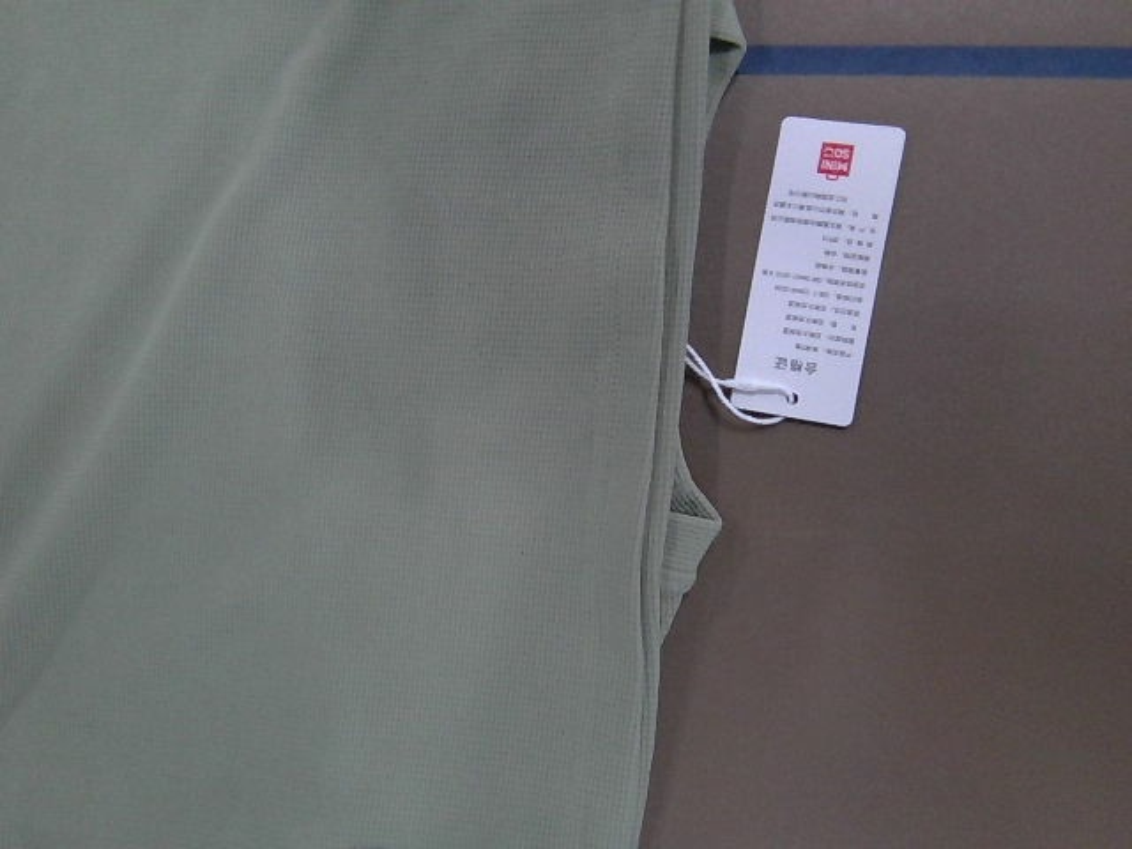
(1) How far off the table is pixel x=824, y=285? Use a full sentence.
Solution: Measured up from the table, pixel x=824, y=285 is at 0.000 m.
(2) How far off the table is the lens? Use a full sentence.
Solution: The lens's height over the table is 0.284 m.
